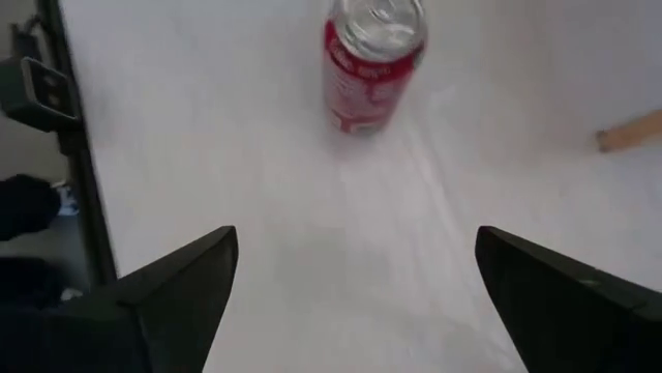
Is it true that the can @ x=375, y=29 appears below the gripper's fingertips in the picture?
no
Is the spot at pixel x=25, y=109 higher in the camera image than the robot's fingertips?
yes
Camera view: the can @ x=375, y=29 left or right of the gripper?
right
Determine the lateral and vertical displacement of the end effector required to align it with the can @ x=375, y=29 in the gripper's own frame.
1.4 cm right, then 7.2 cm up
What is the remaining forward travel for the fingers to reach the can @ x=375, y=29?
approx. 10.7 cm
